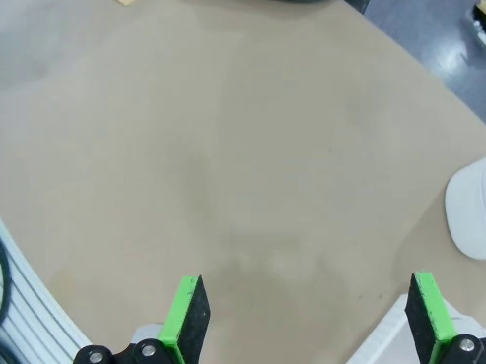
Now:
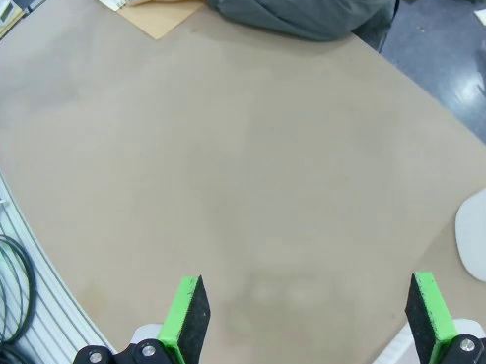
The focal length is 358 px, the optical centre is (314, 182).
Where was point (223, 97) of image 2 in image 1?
[196, 64]
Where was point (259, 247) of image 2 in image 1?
[237, 225]
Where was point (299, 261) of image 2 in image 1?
[280, 239]
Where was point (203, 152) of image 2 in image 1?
[175, 124]
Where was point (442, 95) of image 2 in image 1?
[425, 63]
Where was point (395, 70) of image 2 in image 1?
[382, 34]
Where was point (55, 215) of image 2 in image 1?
[22, 198]
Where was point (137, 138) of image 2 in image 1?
[105, 110]
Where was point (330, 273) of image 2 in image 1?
[314, 252]
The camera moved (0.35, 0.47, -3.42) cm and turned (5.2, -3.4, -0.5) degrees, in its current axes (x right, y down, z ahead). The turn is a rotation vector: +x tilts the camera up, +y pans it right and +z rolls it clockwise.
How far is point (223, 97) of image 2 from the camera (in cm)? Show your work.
Same point in image 1: (196, 64)
Lens distortion: too large to triangulate
Estimated depth: about 50.8 cm
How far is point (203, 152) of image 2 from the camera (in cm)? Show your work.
Same point in image 1: (175, 124)
Lens distortion: too large to triangulate
Estimated depth: about 47.9 cm
